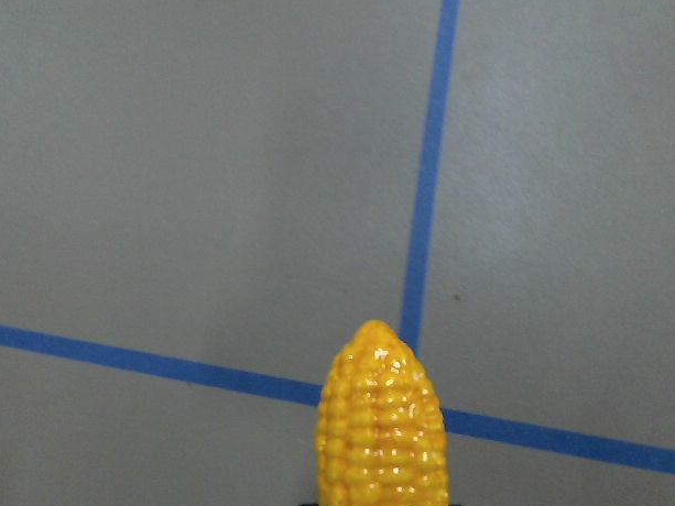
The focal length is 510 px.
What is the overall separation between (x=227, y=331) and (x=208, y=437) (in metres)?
0.05

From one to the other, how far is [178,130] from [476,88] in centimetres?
17.3

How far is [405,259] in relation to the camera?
263 mm

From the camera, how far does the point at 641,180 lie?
0.861ft

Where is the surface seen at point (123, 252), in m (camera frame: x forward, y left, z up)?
(0.280, 0.118, 0.000)

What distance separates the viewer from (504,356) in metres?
0.24

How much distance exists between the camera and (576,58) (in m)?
0.29

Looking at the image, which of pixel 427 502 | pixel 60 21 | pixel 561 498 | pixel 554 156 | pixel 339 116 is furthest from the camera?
pixel 60 21

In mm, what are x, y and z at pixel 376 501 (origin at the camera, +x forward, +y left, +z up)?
(131, -10, -64)

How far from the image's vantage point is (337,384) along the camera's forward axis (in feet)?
0.49

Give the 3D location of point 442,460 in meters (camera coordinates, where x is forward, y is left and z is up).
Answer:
(0.140, -0.029, -0.057)

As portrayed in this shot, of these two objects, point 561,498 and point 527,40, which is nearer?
point 561,498

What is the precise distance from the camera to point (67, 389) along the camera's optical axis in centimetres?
26.1

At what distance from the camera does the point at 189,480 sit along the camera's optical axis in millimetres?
242

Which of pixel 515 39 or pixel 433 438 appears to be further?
pixel 515 39

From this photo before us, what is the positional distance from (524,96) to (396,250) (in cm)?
11.4

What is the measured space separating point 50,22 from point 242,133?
16.3 cm

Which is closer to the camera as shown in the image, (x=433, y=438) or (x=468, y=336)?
(x=433, y=438)

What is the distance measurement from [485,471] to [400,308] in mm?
84

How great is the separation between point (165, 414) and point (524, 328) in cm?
18.2

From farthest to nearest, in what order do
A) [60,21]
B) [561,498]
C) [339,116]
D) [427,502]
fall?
[60,21]
[339,116]
[561,498]
[427,502]

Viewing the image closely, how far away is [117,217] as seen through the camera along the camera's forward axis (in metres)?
0.29

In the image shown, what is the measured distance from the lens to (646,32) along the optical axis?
288 millimetres
